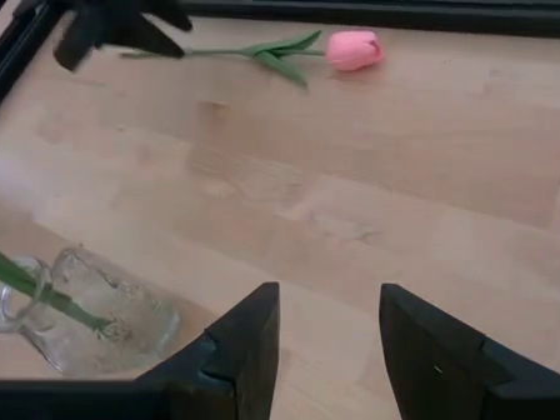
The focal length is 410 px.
[request] Whats the length of the pink tulip
(in centimeters)
[reply] 4.8 centimetres.
[request] the pink tulip vs the long leaf at (x=263, y=56), which is further away
[reply] The long leaf.
